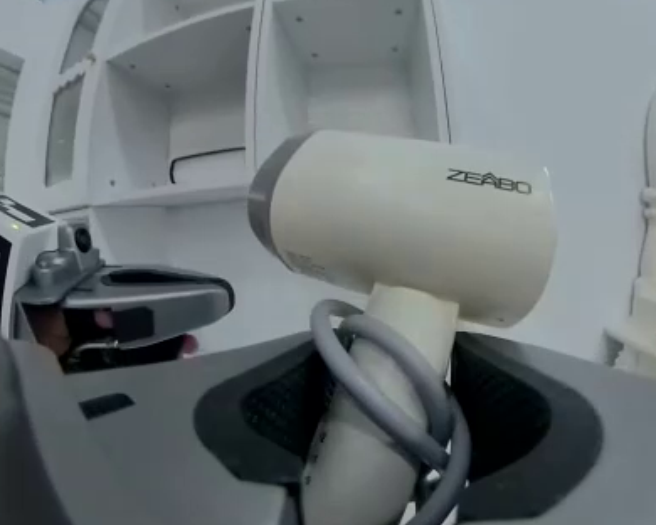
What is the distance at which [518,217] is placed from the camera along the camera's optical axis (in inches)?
2.88

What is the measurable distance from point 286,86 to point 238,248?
417 millimetres

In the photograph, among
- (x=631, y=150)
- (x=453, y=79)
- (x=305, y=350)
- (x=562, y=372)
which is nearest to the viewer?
(x=562, y=372)

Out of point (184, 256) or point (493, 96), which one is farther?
point (184, 256)

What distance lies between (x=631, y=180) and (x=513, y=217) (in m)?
0.922

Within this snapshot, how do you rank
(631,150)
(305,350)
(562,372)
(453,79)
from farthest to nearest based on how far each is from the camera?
(631,150) → (453,79) → (305,350) → (562,372)

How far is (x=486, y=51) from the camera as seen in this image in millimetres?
427

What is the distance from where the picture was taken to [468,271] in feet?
0.274

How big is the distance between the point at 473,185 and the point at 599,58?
0.991 meters

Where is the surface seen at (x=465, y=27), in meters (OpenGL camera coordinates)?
(0.323, 0.617, -0.425)

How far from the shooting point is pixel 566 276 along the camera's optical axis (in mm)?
511

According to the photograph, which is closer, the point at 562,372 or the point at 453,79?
the point at 562,372

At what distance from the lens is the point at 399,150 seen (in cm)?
9.5

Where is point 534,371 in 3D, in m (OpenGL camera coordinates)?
(0.059, -0.036, -0.059)

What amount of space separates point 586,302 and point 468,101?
690 millimetres

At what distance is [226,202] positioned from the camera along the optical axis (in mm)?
672

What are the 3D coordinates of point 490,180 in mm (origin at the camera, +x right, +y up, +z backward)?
(60, 30, -78)

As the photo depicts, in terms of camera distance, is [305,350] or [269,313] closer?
[305,350]

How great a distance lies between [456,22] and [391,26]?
0.276m

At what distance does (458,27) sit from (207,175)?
69.9 centimetres

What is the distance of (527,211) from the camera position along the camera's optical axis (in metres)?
0.072

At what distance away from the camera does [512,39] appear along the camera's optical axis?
0.399 metres

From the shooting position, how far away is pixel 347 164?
0.330 feet
